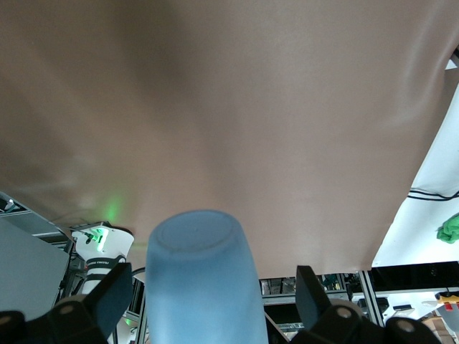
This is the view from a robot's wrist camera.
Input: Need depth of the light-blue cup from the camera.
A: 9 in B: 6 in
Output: B
